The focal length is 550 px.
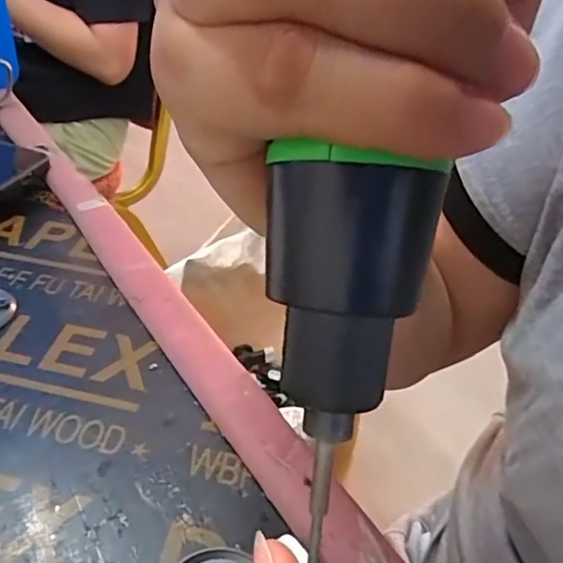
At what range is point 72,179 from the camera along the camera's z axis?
0.42 metres

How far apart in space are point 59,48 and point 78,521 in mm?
819

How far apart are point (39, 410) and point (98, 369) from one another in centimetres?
3.8

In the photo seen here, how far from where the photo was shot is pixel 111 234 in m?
0.37

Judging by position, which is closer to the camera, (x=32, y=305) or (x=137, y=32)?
(x=32, y=305)

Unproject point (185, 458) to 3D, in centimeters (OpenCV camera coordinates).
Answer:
(-4.5, 8.2, 25.0)

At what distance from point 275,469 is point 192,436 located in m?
0.04

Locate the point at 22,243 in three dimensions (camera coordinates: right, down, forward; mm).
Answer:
(-181, -26, 363)

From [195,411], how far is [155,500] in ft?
0.17

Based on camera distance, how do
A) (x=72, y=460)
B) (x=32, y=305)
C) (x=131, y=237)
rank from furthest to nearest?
(x=131, y=237) > (x=32, y=305) > (x=72, y=460)

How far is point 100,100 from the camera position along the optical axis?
3.103ft

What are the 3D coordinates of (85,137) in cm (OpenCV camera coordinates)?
(-36.1, -26.4, 97.4)

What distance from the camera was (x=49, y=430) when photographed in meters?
0.25

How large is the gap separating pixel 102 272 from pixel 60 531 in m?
0.17

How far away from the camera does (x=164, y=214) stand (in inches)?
81.98

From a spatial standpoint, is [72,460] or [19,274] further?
[19,274]

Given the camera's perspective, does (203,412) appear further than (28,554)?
Yes

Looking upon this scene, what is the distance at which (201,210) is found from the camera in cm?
212.0

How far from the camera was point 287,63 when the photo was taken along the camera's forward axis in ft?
0.28

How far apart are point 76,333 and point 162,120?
0.86m

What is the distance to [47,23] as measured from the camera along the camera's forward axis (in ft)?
2.63

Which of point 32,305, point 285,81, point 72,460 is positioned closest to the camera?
point 285,81

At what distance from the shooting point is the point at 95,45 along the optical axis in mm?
848
